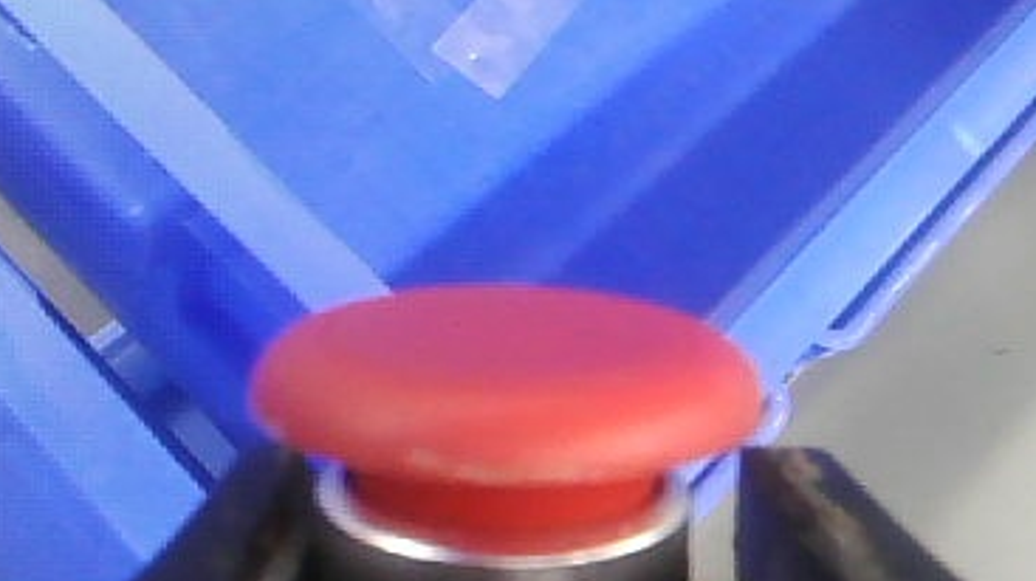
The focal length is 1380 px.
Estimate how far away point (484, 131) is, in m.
0.48
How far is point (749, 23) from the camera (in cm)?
54.0
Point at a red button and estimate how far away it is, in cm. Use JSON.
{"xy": [506, 418], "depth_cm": 8.3}
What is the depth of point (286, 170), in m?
0.45
